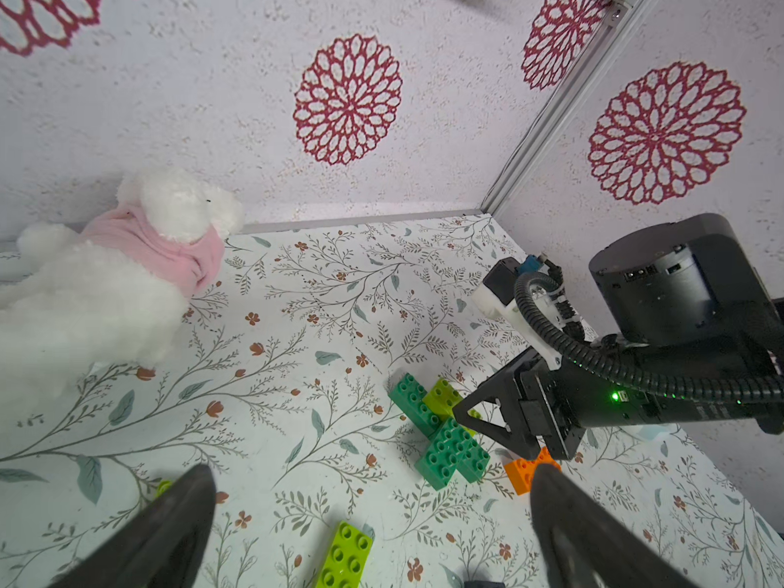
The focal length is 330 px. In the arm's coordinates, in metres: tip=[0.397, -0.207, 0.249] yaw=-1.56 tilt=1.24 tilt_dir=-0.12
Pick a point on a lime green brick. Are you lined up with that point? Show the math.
Lime green brick: pixel (346, 568)
Going straight down, the gripper lands at: (271, 571)
Offset right in the image ≈ 0.058 m
Offset up in the image ≈ 0.002 m
Image right, in the arm's axes = (cos(yaw), sin(yaw)) = (cos(-1.56), sin(-1.56)) = (0.011, -1.000)
Image up, in the arm's axes = (-sin(yaw), cos(yaw)) = (1.000, 0.011)
Move = offset right * image right + offset up * image up = 0.058 * (0.011, -1.000) + 0.002 * (1.000, 0.011) = (0.003, -0.058) m
Target = tip + move = (0.397, -0.207) + (0.003, -0.058) = (0.400, -0.265) m
Distance to move = sqrt(0.003^2 + (-0.058)^2) = 0.058 m
Lined up (within 0.02 m)? 0.058 >= 0.02, so no
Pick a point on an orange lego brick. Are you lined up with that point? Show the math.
Orange lego brick: pixel (520, 469)
Going straight down, the gripper lands at: (271, 571)
Offset right in the image ≈ 0.261 m
Offset up in the image ≈ 0.091 m
Image right, in the arm's axes = (cos(yaw), sin(yaw)) = (cos(-1.56), sin(-1.56)) = (0.011, -1.000)
Image up, in the arm's axes = (-sin(yaw), cos(yaw)) = (1.000, 0.011)
Move = offset right * image right + offset up * image up = 0.261 * (0.011, -1.000) + 0.091 * (1.000, 0.011) = (0.094, -0.260) m
Target = tip + move = (0.397, -0.207) + (0.094, -0.260) = (0.491, -0.467) m
Distance to move = sqrt(0.094^2 + (-0.260)^2) = 0.276 m
Lined up (within 0.02 m)? 0.276 >= 0.02, so no
